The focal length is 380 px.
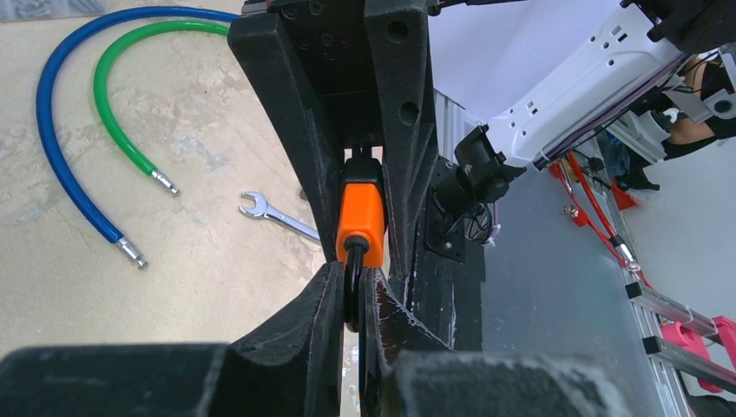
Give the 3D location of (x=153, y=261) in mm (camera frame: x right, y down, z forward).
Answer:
(-207, 48, 350)

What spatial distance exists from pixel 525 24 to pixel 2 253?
76.0 cm

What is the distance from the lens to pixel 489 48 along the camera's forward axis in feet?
2.28

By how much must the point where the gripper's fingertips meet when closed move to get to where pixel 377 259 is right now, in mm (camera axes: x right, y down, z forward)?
(9, -4, 10)

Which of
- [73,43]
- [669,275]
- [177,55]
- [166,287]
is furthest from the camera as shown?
[669,275]

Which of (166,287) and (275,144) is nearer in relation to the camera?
(166,287)

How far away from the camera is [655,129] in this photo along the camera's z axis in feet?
4.04

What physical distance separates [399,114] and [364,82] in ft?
0.10

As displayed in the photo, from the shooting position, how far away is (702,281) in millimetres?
2060

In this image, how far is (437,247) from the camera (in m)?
0.54

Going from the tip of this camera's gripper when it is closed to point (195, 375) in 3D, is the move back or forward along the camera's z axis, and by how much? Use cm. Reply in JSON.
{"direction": "back", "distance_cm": 11.7}

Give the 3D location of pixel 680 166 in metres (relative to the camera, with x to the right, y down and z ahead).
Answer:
(2.036, -0.288, 2.447)

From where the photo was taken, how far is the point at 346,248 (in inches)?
6.11

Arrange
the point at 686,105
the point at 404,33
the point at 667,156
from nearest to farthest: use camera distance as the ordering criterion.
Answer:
the point at 404,33 < the point at 686,105 < the point at 667,156

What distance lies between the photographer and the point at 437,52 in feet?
2.37

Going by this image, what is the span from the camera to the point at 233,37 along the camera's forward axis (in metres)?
0.14

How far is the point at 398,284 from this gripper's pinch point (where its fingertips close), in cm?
34.6

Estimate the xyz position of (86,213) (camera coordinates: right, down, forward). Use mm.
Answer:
(-259, 3, 335)

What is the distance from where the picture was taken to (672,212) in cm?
236.8

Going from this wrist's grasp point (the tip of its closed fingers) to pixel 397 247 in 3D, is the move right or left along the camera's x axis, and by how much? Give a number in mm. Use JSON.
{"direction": "right", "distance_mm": 19}

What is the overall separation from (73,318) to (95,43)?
1.073 ft

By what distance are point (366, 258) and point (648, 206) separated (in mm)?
3012

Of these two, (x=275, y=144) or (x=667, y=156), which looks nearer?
(x=275, y=144)

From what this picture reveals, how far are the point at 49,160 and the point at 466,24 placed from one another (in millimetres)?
640

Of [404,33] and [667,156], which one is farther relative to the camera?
[667,156]

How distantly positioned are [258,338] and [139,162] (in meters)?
0.38

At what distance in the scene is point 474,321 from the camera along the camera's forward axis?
0.51 m
